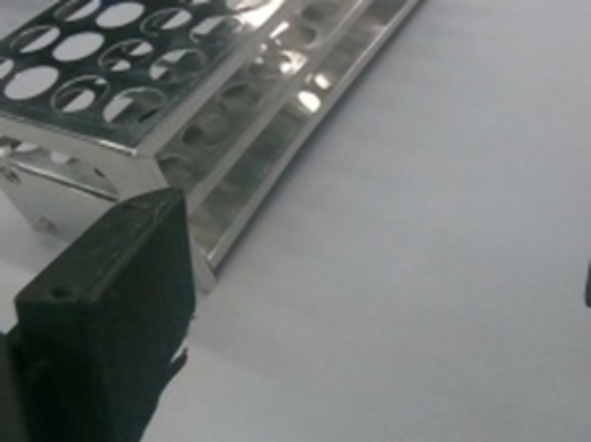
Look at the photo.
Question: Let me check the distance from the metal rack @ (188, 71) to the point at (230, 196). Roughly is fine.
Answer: Approx. 6 cm.

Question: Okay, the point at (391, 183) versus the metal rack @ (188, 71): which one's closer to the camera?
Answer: The metal rack @ (188, 71).

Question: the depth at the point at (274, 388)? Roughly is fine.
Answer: Approx. 19 cm.

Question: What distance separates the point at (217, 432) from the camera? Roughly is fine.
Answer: Approx. 18 cm.

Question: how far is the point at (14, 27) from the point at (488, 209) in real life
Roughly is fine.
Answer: Approx. 35 cm.

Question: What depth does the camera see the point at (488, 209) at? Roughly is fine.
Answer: Approx. 23 cm.

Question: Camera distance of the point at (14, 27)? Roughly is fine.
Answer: Approx. 40 cm.

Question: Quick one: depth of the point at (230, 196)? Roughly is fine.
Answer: Approx. 23 cm.

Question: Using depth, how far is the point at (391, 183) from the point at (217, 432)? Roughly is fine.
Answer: Approx. 13 cm.

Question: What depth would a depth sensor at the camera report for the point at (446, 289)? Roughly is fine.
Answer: Approx. 20 cm.

